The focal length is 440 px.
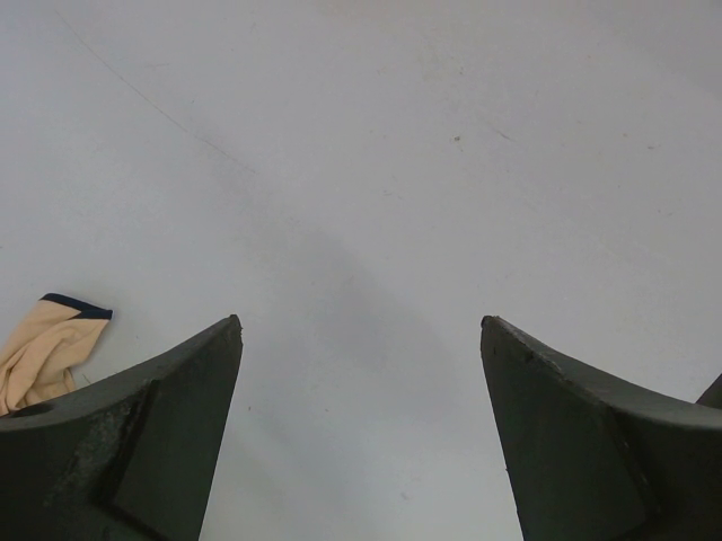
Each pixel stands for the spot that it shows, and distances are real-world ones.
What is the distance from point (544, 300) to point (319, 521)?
0.22 m

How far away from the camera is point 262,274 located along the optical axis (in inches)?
13.21

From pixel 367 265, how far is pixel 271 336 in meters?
0.09

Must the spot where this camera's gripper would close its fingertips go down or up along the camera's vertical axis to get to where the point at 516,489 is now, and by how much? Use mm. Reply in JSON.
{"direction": "down", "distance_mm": 40}

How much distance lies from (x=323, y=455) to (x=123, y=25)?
405 mm

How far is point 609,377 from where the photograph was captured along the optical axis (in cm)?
9.1

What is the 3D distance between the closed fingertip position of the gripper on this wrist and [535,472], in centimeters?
6.9

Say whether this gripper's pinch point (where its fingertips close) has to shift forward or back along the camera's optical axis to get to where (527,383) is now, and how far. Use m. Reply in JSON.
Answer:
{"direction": "back", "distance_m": 0.043}

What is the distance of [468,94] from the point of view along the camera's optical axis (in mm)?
349

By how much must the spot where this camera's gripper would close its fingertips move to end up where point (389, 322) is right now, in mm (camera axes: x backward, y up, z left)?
(-172, -18, -20)

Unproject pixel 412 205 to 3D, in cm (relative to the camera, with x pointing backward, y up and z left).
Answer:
(-33.6, 5.2, -3.6)

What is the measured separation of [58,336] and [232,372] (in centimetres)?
23.9

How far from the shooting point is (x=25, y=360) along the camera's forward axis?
11.70 inches

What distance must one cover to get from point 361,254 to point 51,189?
0.27m

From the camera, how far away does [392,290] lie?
32.6 cm

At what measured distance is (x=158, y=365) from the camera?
100mm

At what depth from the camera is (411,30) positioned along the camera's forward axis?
364 millimetres

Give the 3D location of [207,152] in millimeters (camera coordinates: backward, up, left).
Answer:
(-359, 99, 129)

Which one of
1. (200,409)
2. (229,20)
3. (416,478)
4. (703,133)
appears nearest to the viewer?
(200,409)

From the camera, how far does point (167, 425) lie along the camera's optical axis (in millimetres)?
93

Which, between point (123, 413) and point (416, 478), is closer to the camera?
point (123, 413)

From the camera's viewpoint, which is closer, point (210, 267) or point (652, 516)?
point (652, 516)

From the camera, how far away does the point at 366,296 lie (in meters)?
0.33

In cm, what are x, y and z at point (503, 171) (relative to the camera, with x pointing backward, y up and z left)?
(-33.5, 7.8, -10.6)

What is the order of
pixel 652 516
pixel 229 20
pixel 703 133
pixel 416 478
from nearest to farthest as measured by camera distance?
1. pixel 652 516
2. pixel 416 478
3. pixel 703 133
4. pixel 229 20

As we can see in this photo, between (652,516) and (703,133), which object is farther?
(703,133)

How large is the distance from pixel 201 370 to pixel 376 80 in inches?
12.22
